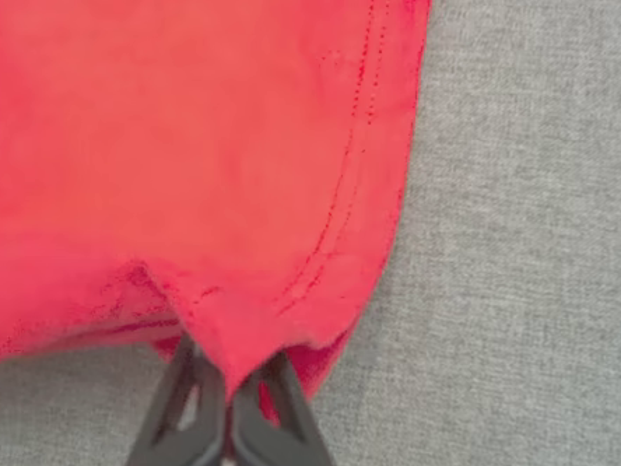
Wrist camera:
The estimated depth of the point at (446, 396) from the camera is 0.19 metres.
The estimated depth of the point at (470, 175) from the camera is 0.20 metres.
The estimated depth of the point at (97, 66) from the camera is 0.21 metres.
The estimated depth of the point at (279, 210) from the camera is 0.19 metres.
The estimated depth of the point at (18, 97) from the camera is 0.21 metres.
The estimated depth of the point at (176, 164) from the camera is 0.20 metres.
